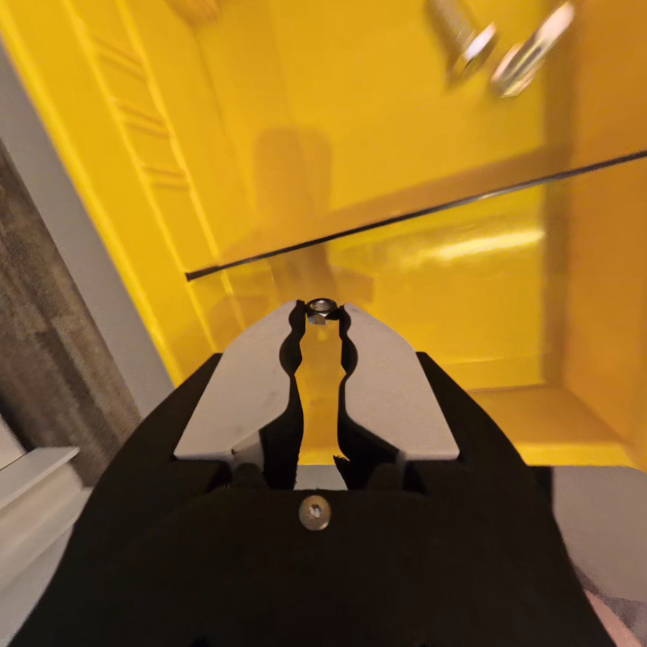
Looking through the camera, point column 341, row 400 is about 7.7 centimeters away.
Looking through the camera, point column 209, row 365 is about 8.9 centimeters away.
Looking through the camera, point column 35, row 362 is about 151.0 centimeters away.
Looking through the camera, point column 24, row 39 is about 8.5 centimeters away.
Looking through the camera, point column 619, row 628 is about 21.3 centimeters away.
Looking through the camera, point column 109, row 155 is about 10.5 centimeters away.
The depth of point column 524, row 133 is 13.9 centimeters.
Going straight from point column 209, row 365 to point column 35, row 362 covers 212.5 centimeters.
